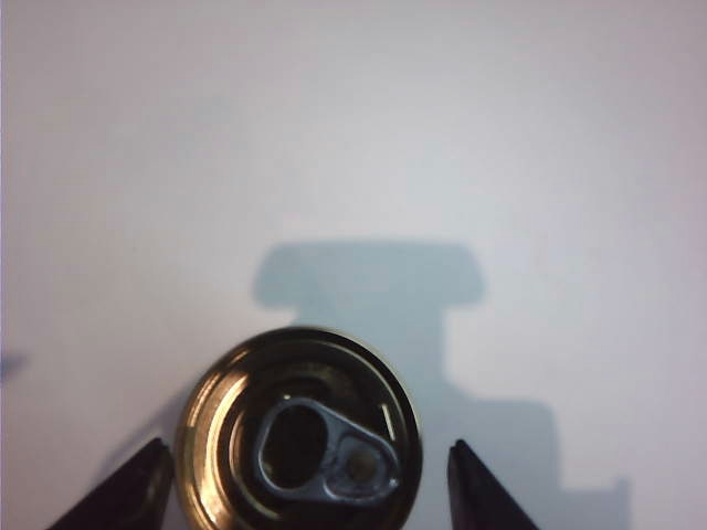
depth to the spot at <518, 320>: 19.8cm
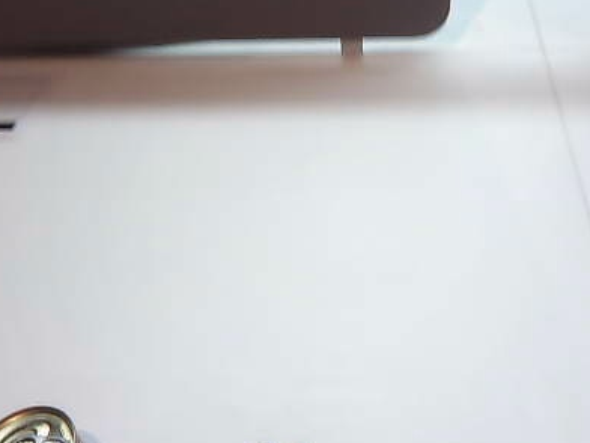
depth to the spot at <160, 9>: 72.0cm
